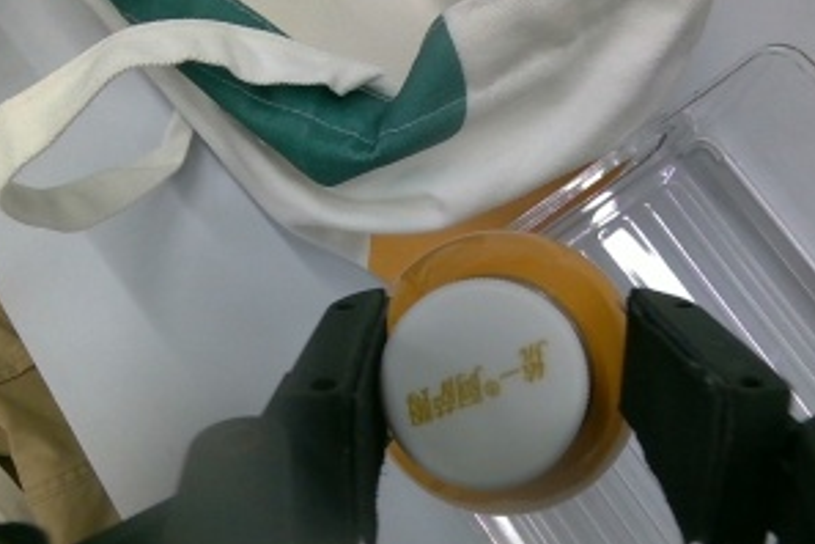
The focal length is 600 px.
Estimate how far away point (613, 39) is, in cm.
16.5
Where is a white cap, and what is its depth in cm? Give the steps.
Position in the image: (487, 361)
Opposite edges: (485, 278), (485, 490)
Size in the image = 490 - 278 = 212 px
Physical size ~ 2.6 cm
Depth = focal length * physical size / size in the image = 600 * 2.6 / 212 = 7.4 cm
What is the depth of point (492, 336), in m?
0.072
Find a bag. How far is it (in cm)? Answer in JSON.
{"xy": [437, 141], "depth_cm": 17.3}
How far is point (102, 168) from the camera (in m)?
0.282
